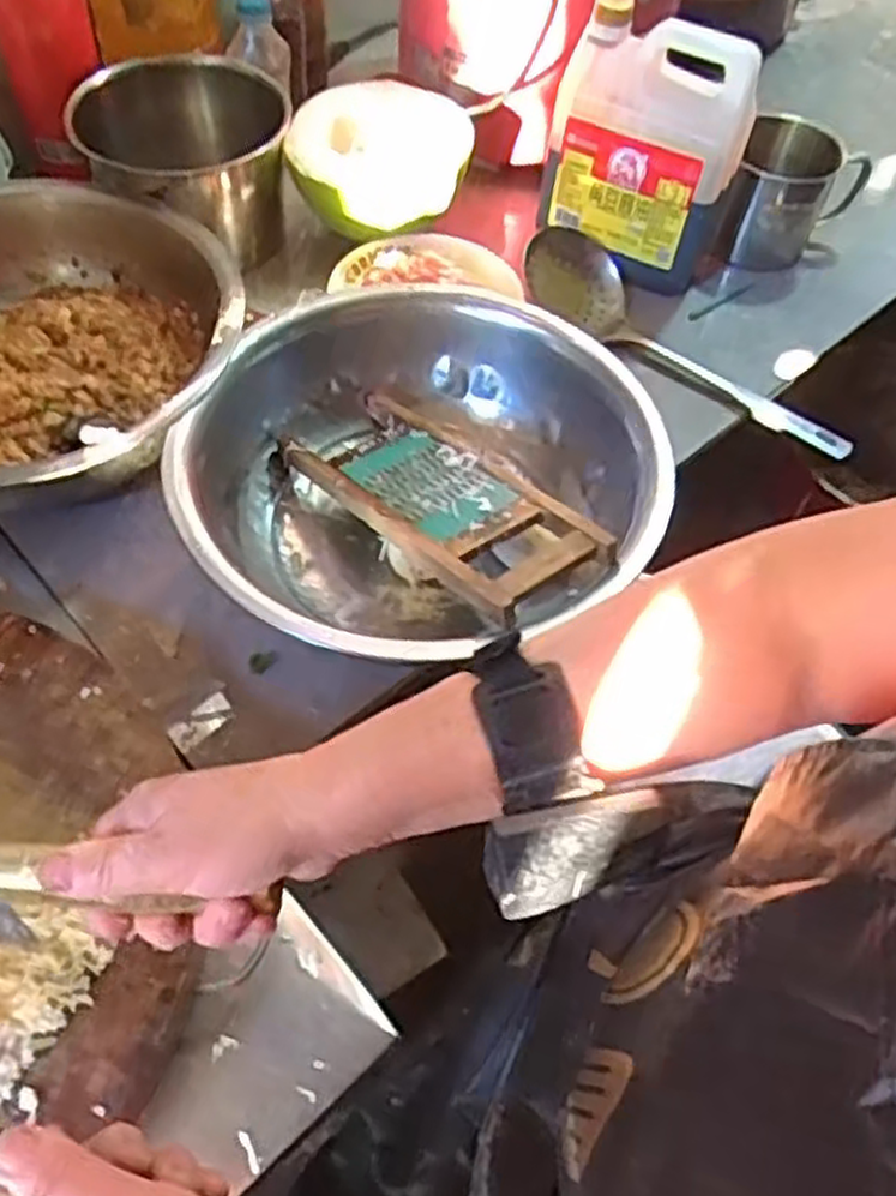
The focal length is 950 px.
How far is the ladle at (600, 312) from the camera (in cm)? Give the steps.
Edges: (524, 253), (852, 445)
Real size ≈ 33.8 cm
Size in the image = √((852 − 524)² + (445 − 253)²) = 380 px
Distance = focal length × real size / size in the image = 950 × 33.8 / 380 = 84.5 cm
